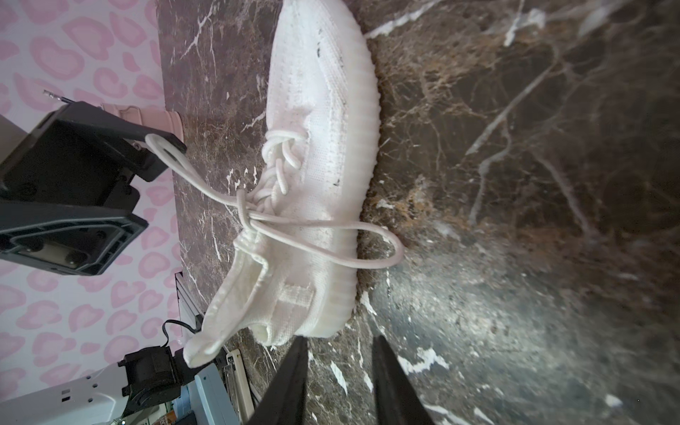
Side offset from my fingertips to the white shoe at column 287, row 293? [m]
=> Left by 0.034 metres
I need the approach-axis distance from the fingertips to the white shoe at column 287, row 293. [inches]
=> 2.4 inches
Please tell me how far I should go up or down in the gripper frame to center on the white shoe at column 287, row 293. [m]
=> Down by 0.031 metres
